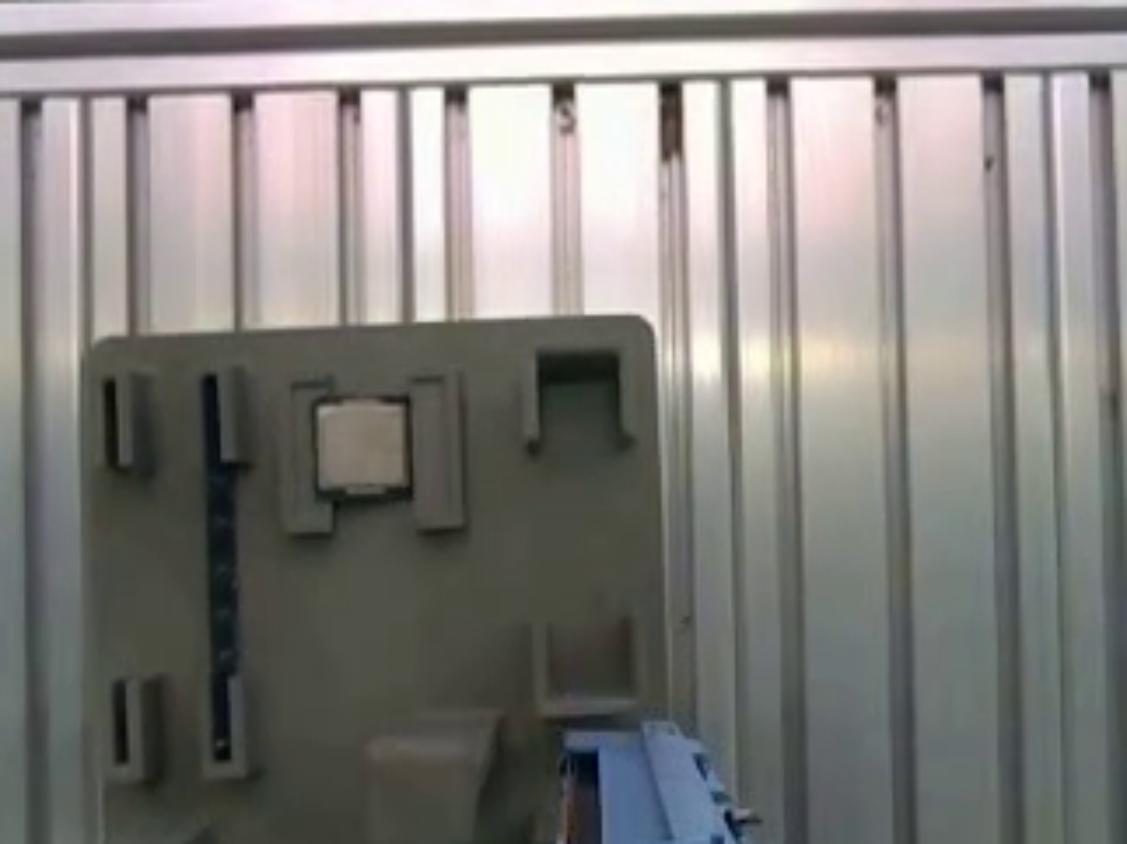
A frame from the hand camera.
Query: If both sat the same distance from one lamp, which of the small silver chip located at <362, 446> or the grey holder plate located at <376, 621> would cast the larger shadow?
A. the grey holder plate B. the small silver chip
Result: A. the grey holder plate
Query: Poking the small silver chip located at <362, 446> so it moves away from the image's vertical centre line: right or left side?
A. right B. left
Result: A. right
